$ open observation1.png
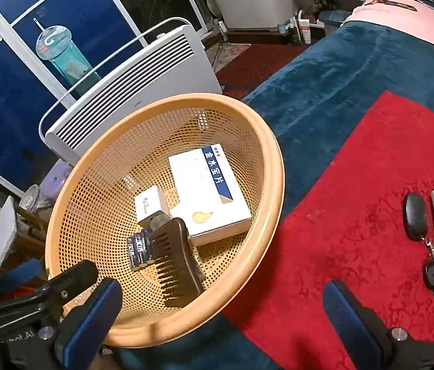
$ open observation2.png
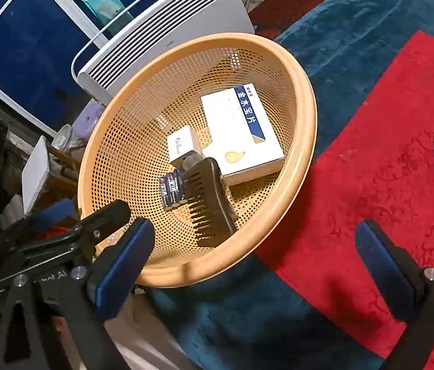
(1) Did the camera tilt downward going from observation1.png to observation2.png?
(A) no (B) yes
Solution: (B) yes
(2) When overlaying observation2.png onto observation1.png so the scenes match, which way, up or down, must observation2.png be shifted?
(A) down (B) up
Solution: (A) down
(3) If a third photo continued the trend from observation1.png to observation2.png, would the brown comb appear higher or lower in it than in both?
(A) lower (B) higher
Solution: (B) higher
